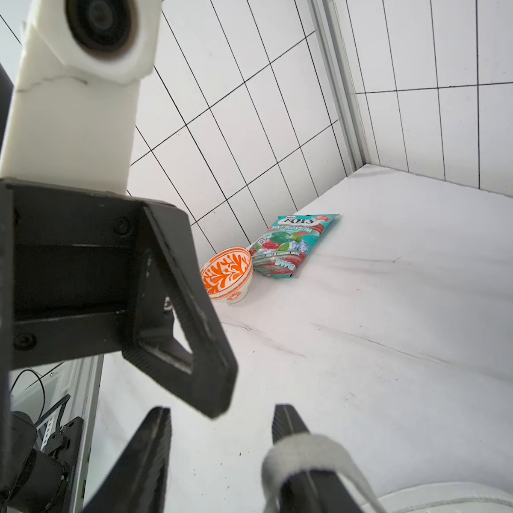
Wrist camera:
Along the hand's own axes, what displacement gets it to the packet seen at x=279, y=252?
4.1 inches right, then 5.4 inches down, then 16.1 inches forward
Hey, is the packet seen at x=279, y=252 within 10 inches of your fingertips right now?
nope
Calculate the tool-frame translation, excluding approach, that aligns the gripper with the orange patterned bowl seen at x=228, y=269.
0.4 inches right, then 6.9 inches down
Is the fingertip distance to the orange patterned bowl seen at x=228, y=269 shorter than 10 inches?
nope
